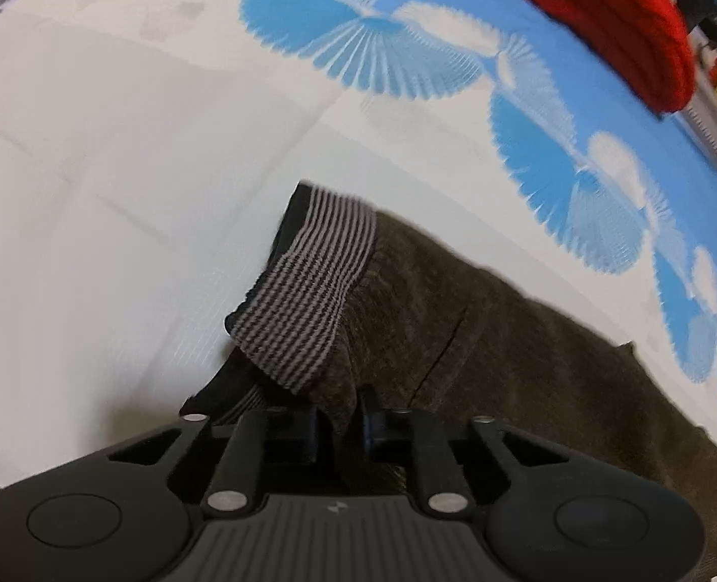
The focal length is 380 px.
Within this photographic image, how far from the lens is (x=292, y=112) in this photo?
0.873ft

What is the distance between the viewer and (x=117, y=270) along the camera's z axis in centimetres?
19.7

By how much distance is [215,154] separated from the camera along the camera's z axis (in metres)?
0.237

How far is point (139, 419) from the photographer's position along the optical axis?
18.0cm

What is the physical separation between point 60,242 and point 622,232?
0.554m

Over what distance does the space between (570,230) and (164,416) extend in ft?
1.249

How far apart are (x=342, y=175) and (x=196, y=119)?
0.389ft

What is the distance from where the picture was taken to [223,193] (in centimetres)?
23.2

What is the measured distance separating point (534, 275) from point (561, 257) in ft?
0.156

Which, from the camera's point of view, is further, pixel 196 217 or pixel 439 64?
pixel 439 64

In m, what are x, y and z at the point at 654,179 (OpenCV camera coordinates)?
(0.498, -0.189, 0.465)

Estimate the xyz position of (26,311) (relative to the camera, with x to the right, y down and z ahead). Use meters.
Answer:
(-0.212, 0.012, 0.171)

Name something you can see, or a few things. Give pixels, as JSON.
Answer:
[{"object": "red knitted garment", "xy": [617, 24]}, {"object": "dark brown corduroy pants", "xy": [501, 357]}]

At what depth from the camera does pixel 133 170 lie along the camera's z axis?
0.216m

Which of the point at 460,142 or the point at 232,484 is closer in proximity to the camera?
the point at 232,484

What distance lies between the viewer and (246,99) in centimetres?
25.7

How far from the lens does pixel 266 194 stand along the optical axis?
0.790 feet

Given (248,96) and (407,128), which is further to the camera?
(407,128)
